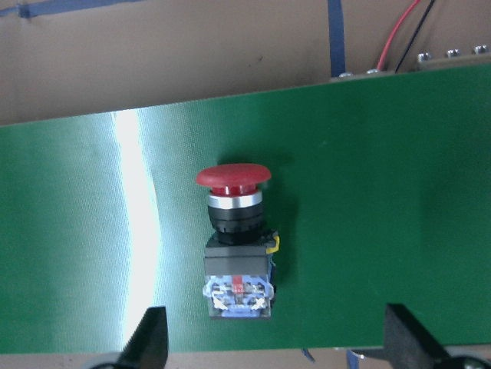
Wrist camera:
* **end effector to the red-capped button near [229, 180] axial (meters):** 0.022
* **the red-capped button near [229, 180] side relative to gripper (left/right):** left
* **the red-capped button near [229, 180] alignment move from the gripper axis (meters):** left by 0.021; up by 0.058
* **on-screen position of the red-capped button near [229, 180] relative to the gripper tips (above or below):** above
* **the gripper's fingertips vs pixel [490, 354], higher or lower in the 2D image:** higher
